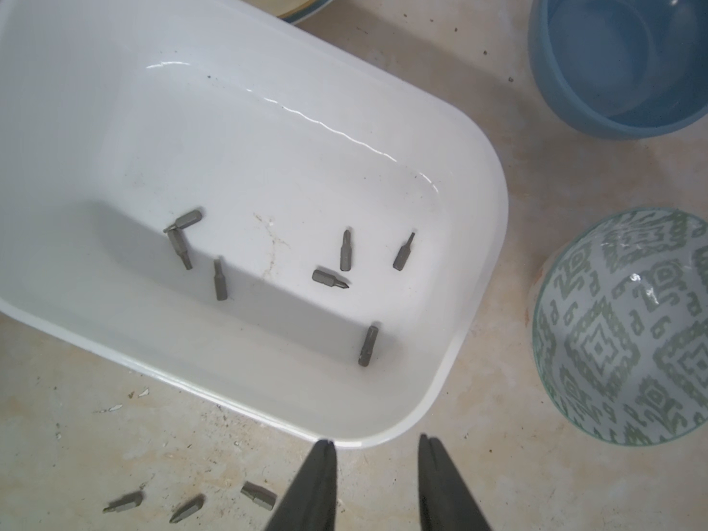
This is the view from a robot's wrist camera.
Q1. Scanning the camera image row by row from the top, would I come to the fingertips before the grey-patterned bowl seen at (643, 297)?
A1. no

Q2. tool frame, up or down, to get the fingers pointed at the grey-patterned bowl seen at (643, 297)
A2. down

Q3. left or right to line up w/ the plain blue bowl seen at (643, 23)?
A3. right

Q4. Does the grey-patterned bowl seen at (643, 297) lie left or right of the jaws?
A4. right

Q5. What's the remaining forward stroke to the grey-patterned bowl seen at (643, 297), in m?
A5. 0.115 metres

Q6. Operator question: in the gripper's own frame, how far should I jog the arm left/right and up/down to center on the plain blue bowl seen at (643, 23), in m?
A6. 0.161 metres right, 0.119 metres up

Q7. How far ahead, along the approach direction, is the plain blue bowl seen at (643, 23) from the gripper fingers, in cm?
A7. 18.5 centimetres

